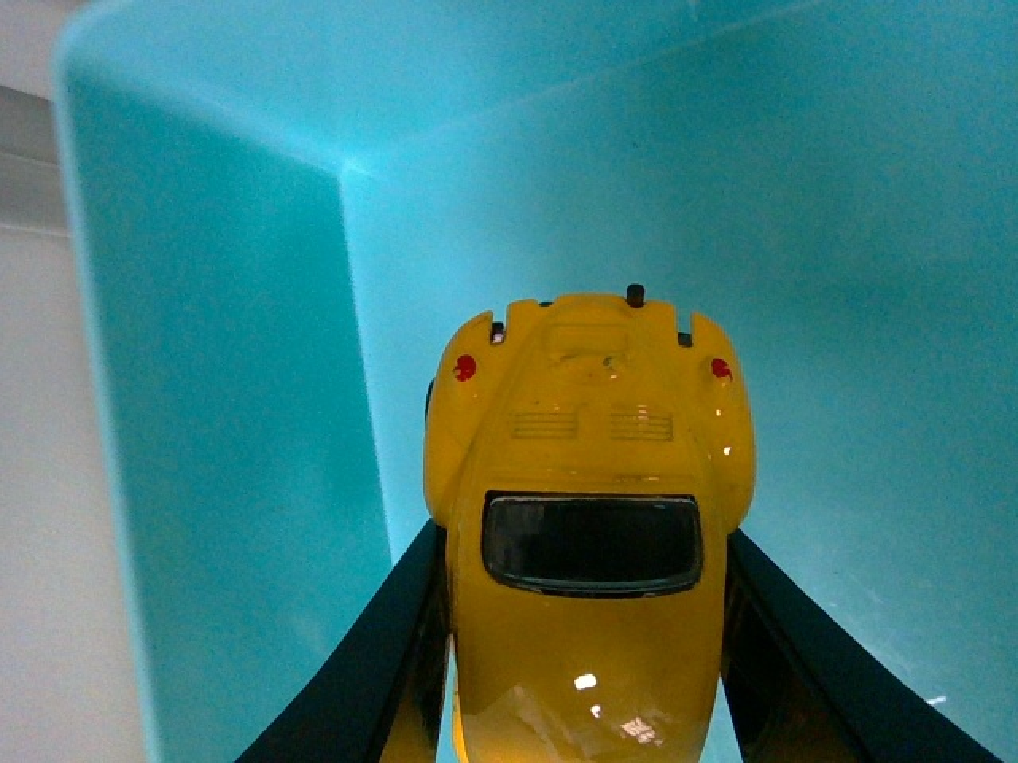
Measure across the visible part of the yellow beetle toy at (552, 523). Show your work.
True size ≈ 3.8 cm
Endpoints: (438, 523), (738, 523)
Size in pixels = 738 - 438 = 300 px
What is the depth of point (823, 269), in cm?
18.9
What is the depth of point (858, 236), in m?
0.185
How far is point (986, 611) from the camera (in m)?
0.176
